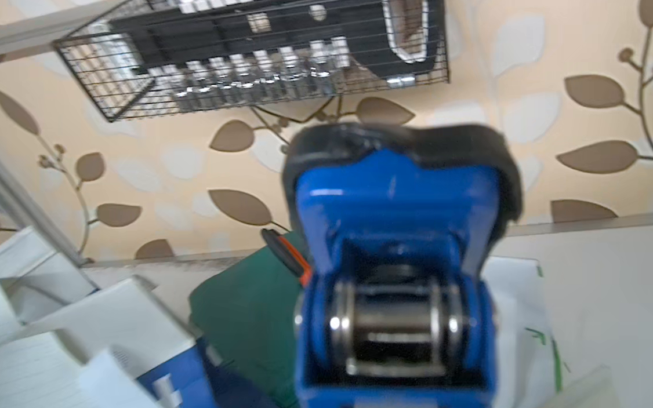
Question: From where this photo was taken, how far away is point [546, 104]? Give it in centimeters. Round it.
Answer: That's 49 centimeters.

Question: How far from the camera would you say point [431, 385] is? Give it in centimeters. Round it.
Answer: Roughly 5 centimeters.

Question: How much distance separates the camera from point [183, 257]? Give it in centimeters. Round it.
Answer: Maybe 84 centimeters.

